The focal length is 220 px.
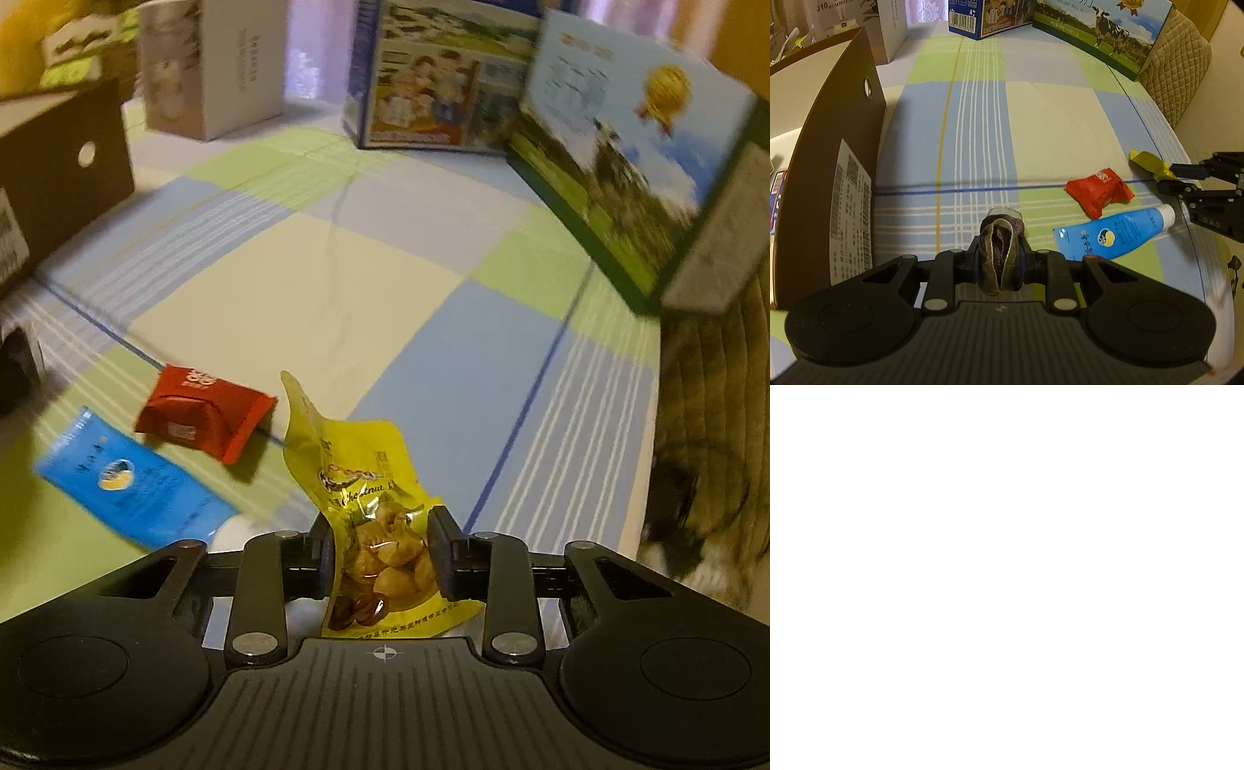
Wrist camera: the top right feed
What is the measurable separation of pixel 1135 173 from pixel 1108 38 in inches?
11.35

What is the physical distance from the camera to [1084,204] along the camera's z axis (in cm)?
19.6

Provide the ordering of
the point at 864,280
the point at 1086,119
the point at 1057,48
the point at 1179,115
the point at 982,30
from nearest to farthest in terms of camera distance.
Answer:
the point at 864,280 < the point at 1086,119 < the point at 982,30 < the point at 1057,48 < the point at 1179,115

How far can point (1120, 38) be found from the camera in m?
0.30

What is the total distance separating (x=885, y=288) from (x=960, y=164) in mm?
160

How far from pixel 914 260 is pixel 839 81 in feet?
0.44

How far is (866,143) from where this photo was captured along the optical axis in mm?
170

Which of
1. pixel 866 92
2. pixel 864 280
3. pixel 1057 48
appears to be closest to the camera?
pixel 864 280

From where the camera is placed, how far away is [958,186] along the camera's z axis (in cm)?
20.0

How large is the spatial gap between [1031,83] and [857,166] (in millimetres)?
248

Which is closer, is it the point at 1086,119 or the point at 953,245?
the point at 953,245

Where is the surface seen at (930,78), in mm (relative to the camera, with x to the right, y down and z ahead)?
(-101, -154, 275)

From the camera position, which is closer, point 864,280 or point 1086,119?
point 864,280

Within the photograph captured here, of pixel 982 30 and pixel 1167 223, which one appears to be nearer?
pixel 1167 223

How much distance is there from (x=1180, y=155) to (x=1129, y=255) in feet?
0.71

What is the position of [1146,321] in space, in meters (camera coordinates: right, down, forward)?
(0.041, 0.038, 0.044)

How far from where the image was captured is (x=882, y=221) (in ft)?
0.57

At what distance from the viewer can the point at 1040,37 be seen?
0.38 meters

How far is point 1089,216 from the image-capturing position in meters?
0.20

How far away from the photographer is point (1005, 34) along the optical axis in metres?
0.37

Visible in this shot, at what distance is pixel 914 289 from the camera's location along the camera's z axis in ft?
0.27

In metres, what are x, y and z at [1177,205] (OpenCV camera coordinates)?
(0.226, 0.023, 0.217)

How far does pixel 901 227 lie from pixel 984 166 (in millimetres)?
97
